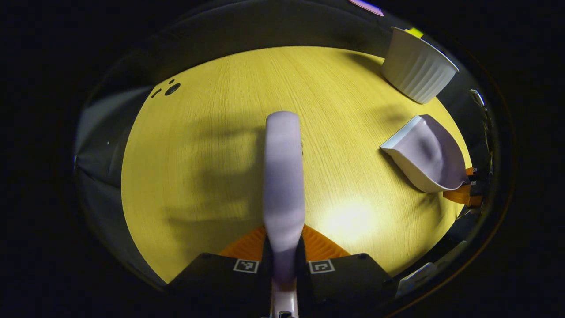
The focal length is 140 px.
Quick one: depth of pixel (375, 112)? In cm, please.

21.6cm

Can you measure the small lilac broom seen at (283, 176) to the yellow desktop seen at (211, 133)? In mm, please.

156mm

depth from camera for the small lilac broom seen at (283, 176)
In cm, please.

11.2cm

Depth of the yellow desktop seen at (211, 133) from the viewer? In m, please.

0.199m

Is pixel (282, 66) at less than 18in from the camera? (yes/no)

Yes

